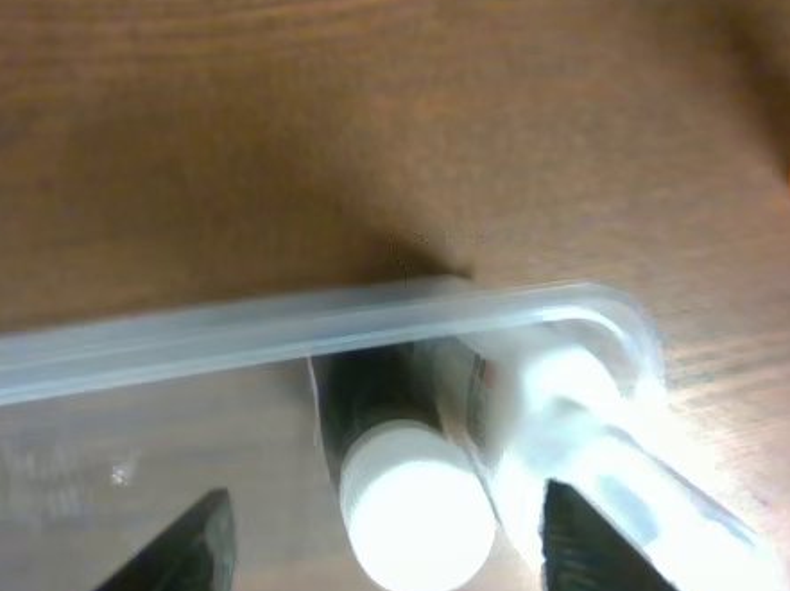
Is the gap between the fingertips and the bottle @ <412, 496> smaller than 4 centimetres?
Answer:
yep
